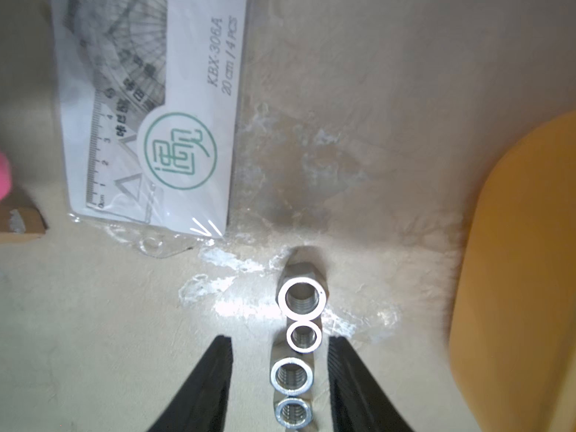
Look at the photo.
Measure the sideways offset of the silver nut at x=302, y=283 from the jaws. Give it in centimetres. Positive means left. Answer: -1.1
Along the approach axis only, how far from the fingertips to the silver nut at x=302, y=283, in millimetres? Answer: 41
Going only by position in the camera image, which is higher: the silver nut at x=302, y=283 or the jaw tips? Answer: the silver nut at x=302, y=283
